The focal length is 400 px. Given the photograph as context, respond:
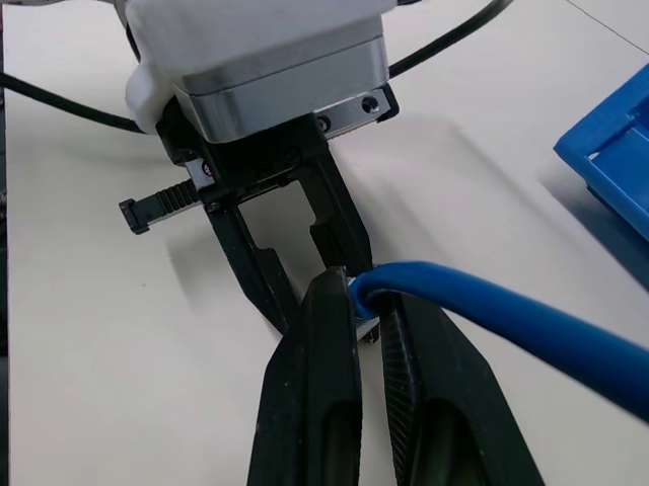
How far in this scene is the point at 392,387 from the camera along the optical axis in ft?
0.23

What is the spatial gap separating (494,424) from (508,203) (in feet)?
0.49

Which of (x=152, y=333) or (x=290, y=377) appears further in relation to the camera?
(x=152, y=333)

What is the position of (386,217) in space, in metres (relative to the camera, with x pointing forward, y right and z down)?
(0.182, 0.030, -0.012)

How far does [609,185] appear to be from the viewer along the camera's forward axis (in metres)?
0.15

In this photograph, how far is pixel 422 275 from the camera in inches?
2.39

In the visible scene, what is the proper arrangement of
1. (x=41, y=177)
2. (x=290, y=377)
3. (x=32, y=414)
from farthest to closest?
1. (x=41, y=177)
2. (x=32, y=414)
3. (x=290, y=377)

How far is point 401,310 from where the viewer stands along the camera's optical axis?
7.3cm

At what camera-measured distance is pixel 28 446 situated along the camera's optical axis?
134 millimetres

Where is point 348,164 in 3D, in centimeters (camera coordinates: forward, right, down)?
(19.7, 1.4, -3.9)

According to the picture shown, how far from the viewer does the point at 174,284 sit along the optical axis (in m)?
0.16

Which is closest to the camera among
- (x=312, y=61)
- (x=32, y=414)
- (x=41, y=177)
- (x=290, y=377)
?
(x=290, y=377)

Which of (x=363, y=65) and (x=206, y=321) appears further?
(x=206, y=321)

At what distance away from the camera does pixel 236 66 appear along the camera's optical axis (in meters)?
0.08

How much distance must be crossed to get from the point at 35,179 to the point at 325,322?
195 millimetres

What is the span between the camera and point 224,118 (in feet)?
0.28

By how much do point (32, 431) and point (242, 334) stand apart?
7.8 centimetres

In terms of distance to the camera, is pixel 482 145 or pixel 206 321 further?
pixel 482 145

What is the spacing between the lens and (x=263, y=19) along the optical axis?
0.08m

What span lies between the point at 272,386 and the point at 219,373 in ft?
0.29

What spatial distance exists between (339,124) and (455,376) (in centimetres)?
9.9

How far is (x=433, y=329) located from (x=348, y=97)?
0.183 ft

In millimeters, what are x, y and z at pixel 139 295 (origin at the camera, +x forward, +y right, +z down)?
(163, -75, 22)
